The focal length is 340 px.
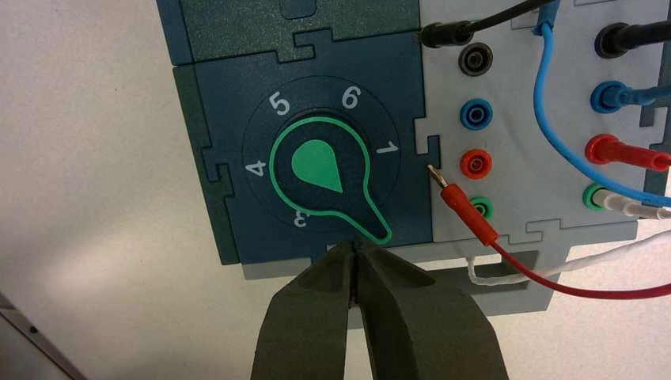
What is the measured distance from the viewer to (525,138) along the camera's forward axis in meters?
0.151

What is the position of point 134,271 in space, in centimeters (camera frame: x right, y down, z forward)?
(-16.6, 6.9, 27.8)

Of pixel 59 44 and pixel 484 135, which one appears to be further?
pixel 59 44

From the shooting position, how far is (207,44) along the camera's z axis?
14.4 centimetres

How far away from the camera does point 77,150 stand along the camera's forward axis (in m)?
0.250

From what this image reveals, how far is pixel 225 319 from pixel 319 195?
198 millimetres

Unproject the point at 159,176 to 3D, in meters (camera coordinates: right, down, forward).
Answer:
(-0.131, -0.009, 0.253)

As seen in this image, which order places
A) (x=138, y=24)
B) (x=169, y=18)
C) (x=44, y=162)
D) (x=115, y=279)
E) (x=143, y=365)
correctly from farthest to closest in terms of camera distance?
(x=143, y=365), (x=115, y=279), (x=44, y=162), (x=138, y=24), (x=169, y=18)

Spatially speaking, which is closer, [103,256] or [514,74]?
[514,74]

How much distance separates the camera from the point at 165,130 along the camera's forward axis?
24.3 centimetres

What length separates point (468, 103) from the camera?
14.5 centimetres

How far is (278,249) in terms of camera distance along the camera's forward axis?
17.0cm

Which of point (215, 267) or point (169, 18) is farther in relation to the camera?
point (215, 267)

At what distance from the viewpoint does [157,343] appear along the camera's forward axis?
0.977 ft

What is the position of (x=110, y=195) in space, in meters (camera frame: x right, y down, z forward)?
(-0.173, 0.005, 0.259)

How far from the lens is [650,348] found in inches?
11.06

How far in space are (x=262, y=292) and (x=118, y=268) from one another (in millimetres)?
121

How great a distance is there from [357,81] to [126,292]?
268mm

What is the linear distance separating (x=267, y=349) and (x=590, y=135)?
162 millimetres

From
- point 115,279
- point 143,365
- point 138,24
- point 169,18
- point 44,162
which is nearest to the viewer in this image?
point 169,18

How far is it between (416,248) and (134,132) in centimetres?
21.4

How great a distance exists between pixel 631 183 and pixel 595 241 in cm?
3.2

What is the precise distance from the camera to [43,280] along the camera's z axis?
0.931ft
